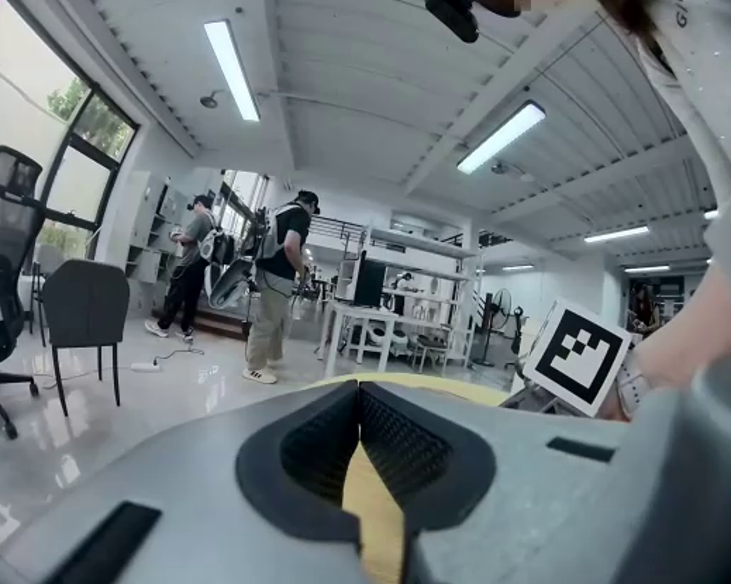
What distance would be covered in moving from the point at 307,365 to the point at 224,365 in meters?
0.860

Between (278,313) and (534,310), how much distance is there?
5602mm

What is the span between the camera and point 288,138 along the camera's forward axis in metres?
2.232

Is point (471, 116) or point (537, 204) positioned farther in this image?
point (537, 204)

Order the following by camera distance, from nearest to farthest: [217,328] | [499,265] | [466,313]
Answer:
1. [217,328]
2. [466,313]
3. [499,265]

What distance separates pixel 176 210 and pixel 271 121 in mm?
1793

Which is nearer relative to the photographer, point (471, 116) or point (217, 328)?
point (471, 116)

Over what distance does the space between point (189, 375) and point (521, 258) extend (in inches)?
247.04

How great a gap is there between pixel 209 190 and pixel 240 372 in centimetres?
382.2

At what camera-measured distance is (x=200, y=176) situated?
2969 mm

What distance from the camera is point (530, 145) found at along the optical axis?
1.784 meters

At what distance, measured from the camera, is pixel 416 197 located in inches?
135.66

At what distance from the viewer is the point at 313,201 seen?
170.4 cm

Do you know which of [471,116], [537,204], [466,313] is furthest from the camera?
[466,313]

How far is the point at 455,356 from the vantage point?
324.4cm

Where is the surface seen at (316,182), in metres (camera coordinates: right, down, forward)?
(-0.803, -1.813, 3.184)

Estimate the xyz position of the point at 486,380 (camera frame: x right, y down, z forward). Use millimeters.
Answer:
(1673, 1236, 2640)

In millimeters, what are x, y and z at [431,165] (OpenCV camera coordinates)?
(890, -1661, 2481)

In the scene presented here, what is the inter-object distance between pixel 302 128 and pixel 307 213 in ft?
5.621

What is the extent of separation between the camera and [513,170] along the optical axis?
1.954 metres

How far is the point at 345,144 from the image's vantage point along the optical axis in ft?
8.289

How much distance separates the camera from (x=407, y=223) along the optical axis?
466.7 centimetres

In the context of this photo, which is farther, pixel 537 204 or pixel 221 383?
pixel 537 204
